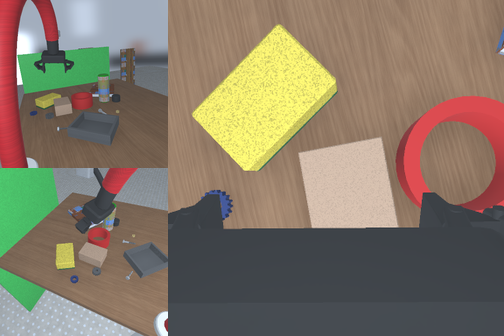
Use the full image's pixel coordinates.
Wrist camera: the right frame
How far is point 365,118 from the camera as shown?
316mm

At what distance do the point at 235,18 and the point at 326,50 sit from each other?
95 millimetres

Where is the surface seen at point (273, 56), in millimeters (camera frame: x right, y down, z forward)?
(-52, -93, 279)

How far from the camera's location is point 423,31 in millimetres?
314

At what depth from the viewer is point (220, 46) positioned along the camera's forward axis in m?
0.32

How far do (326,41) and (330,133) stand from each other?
0.286ft

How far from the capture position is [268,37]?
0.917 feet

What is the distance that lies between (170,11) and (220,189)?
0.18 metres

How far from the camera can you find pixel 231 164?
32.1 cm

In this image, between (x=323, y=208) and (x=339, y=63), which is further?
(x=339, y=63)

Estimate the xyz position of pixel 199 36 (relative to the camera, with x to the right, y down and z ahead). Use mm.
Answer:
(-134, -130, 324)

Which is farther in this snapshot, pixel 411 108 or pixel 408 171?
pixel 411 108

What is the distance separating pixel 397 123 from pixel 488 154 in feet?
0.28

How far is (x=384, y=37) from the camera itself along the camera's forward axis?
31.6 cm

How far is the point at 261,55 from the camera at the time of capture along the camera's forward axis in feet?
0.92

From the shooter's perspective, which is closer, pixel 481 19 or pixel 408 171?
pixel 408 171

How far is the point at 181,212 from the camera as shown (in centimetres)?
11.1
